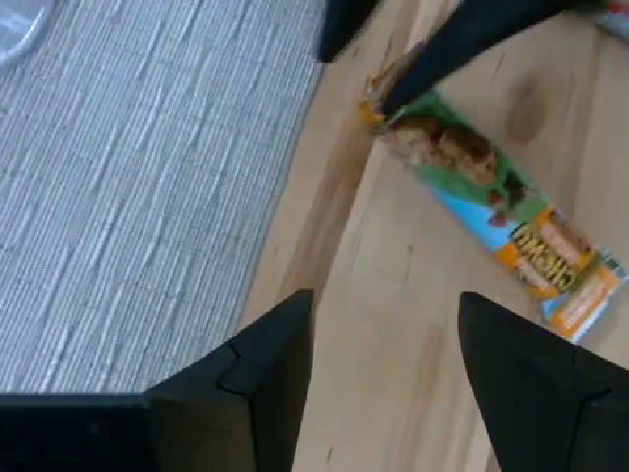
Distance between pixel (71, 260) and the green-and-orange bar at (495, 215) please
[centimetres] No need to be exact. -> 18
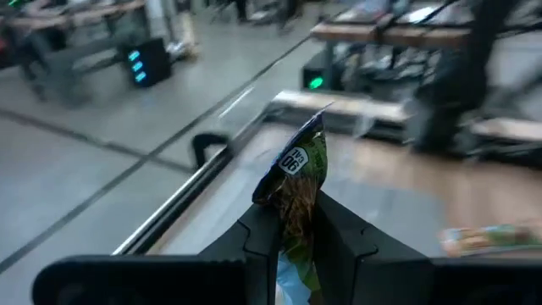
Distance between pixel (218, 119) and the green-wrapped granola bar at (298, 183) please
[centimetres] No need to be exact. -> 247
